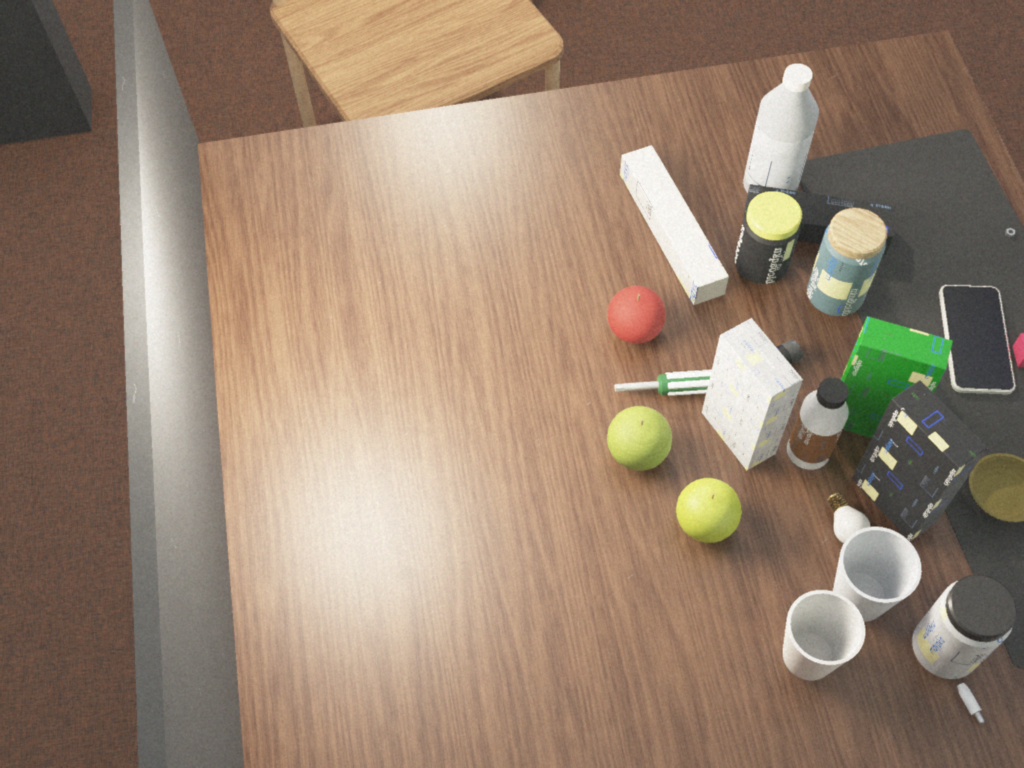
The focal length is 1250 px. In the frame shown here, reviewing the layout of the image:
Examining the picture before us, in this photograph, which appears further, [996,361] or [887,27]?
[887,27]

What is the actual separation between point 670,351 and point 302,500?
17.71 inches

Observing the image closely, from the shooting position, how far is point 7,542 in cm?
234.9

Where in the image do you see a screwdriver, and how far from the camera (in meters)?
[673, 383], 1.390 meters

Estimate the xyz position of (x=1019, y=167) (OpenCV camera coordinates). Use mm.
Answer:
(1118, -477, 2747)

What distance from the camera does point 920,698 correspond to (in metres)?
1.235

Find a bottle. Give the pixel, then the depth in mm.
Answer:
(819, 424), 1278 mm

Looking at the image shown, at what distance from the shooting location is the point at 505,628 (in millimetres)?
1278

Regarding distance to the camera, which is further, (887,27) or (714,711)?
(887,27)

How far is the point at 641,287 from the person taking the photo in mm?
1418

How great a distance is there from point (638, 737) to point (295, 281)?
2.184 feet

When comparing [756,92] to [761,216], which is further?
[756,92]

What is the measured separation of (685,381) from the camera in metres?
1.391

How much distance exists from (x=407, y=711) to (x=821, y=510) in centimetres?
48.5

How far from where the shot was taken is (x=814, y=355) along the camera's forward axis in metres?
1.432

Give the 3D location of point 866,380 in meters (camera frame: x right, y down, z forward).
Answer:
(0.366, -0.004, 1.286)

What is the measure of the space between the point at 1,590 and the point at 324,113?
1.257m

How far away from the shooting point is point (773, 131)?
1434mm

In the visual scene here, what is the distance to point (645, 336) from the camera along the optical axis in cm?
140.8
